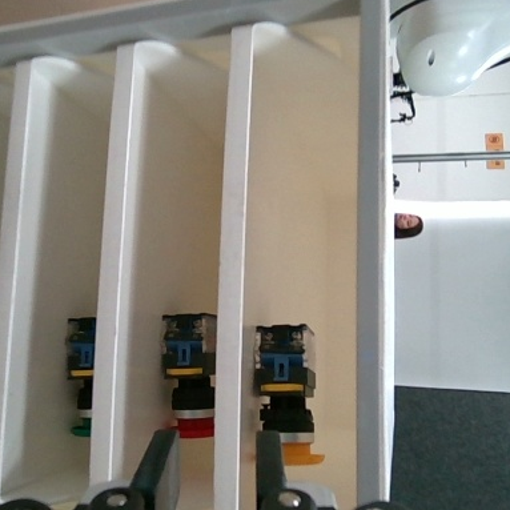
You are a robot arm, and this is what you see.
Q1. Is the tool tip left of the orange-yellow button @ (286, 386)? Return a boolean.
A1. True

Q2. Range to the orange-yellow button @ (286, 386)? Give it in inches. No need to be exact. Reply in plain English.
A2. 11 inches, roughly.

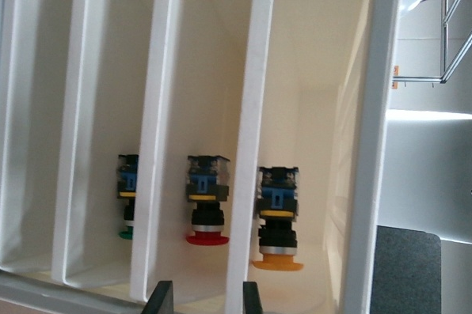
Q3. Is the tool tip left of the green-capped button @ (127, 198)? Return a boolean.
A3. False

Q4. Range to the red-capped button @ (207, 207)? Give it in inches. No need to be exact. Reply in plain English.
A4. 10 inches, roughly.

